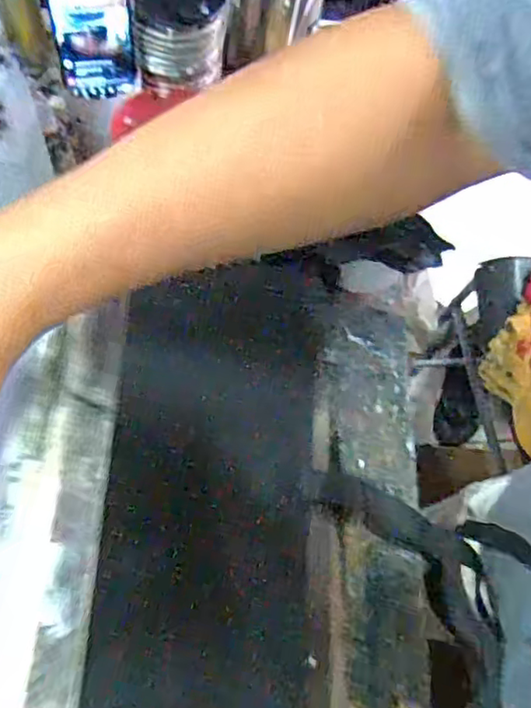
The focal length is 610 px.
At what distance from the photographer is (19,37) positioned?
71.9 cm

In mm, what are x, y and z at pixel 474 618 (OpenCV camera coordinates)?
(180, 232, 556)

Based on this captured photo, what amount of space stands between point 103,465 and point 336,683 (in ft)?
1.114

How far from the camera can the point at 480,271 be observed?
3.302ft

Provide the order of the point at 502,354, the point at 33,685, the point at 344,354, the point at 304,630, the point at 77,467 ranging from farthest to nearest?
the point at 502,354 > the point at 344,354 > the point at 304,630 > the point at 77,467 > the point at 33,685

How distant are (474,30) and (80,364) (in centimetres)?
22.1

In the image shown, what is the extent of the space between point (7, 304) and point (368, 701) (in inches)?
18.20

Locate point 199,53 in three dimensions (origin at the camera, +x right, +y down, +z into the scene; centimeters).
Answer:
(-7.2, -31.9, 64.0)

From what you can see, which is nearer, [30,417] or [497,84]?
[497,84]

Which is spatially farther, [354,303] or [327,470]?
[354,303]

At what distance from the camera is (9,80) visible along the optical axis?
1.545 feet

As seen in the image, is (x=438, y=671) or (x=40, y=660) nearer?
(x=40, y=660)

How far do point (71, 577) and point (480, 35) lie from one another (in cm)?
28.0

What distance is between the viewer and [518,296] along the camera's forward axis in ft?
3.169

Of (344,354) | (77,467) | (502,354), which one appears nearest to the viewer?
(77,467)

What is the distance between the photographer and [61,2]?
557mm

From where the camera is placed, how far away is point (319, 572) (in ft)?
1.820

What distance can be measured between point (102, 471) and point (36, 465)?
37 millimetres

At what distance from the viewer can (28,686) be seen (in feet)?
0.774

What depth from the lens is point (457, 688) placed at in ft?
1.739

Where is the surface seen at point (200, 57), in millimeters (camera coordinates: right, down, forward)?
(-72, -317, 645)

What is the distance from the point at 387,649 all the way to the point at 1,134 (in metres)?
0.551

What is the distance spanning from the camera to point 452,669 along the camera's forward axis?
0.537m
